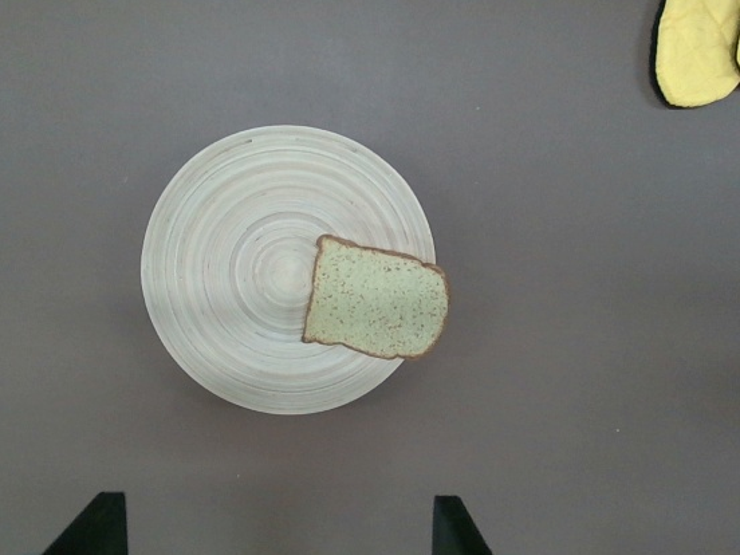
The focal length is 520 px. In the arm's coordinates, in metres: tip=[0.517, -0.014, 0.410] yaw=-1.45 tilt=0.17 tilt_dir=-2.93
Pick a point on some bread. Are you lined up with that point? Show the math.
Bread: pixel (378, 303)
Where the gripper would land: (299, 270)
Gap right in the picture ≈ 0.081 m
Gap up in the picture ≈ -0.029 m
Picture right, in the arm's axes = (cos(yaw), sin(yaw)) = (cos(-1.45), sin(-1.45)) = (0.121, -0.993)
Picture up, in the arm's axes = (-sin(yaw), cos(yaw)) = (0.993, 0.121)
Move = gap right · picture right + gap up · picture up = 0.081 · (0.121, -0.993) + (-0.029) · (0.993, 0.121) = (-0.019, -0.084) m
New position = tip + move = (0.517, -0.014) + (-0.019, -0.084) = (0.498, -0.098) m
Distance to move = √((-0.019)² + (-0.084)²) = 0.086 m
Lined up (within 0.02 m)? 0.086 ≥ 0.02, so no
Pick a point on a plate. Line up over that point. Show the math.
Plate: pixel (240, 216)
Where the gripper would land: (299, 270)
Gap right in the picture ≈ -0.059 m
Gap up in the picture ≈ 0.059 m
Picture right, in the arm's axes = (cos(yaw), sin(yaw)) = (cos(-1.45), sin(-1.45)) = (0.121, -0.993)
Picture up, in the arm's axes = (-sin(yaw), cos(yaw)) = (0.993, 0.121)
Move = gap right · picture right + gap up · picture up = -0.059 · (0.121, -0.993) + 0.059 · (0.993, 0.121) = (0.051, 0.066) m
New position = tip + move = (0.517, -0.014) + (0.051, 0.066) = (0.568, 0.052) m
Distance to move = √(0.051² + 0.066²) = 0.083 m
Lined up before the move (within 0.02 m)? 0.083 ≥ 0.02, so no
